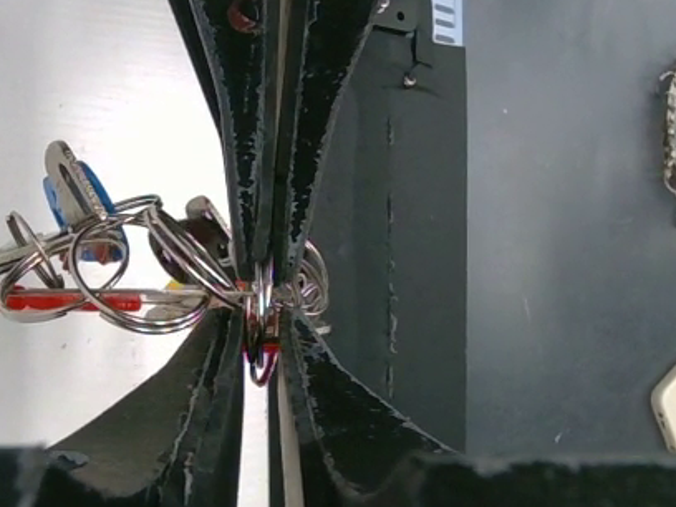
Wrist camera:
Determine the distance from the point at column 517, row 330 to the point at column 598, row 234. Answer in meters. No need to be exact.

0.12 m

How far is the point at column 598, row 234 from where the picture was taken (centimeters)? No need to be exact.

59 cm

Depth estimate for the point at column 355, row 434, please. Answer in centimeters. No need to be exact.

8 cm

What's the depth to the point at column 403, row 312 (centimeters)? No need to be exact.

47 cm

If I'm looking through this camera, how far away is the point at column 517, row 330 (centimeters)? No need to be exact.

54 cm

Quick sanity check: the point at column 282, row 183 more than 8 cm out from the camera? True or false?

true

